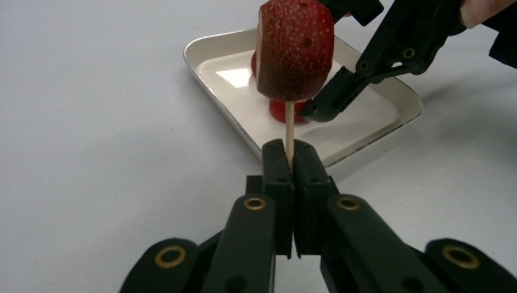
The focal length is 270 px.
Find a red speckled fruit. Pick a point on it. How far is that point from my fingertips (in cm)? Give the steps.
Where the fingertips would meet: pixel (281, 164), depth ≈ 11.4 cm
Red speckled fruit: pixel (294, 49), depth ≈ 7.4 cm
Ahead = object depth - fingertip depth = 7.4 - 11.4 = -4.0 cm
Right of the fingertips ≈ 0.0 cm
Down from the fingertips ≈ -3.5 cm
Straight-line distance = √(ahead² + right² + down²) = √((-4.0)² + 0.0² + (-3.5)²) = 5.3 cm
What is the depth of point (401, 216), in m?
0.155
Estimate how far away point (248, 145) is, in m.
0.173
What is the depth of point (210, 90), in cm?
17.5
